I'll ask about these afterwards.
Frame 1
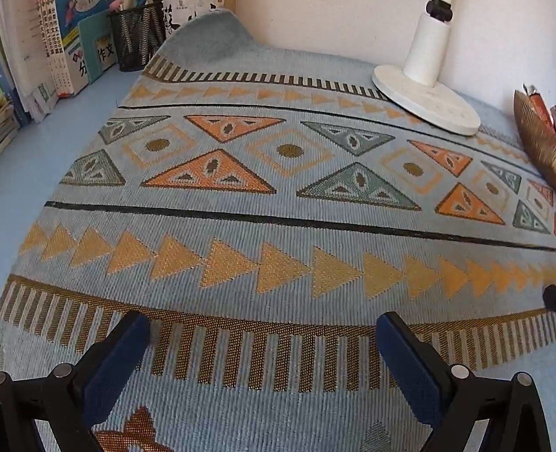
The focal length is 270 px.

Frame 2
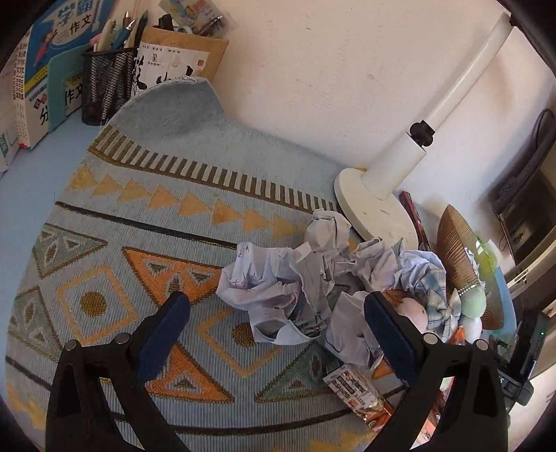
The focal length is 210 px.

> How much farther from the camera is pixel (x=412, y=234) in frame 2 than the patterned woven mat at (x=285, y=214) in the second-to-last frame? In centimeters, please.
11.9
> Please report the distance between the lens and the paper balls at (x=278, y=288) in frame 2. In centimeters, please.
10.9
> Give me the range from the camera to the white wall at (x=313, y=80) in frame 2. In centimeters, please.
22.1
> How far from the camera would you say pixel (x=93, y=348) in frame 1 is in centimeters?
6.7
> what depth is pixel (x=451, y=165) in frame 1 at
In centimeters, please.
20.6
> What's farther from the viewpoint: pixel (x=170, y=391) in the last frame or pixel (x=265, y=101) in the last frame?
pixel (x=265, y=101) in the last frame
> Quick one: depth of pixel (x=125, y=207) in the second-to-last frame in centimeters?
14.4
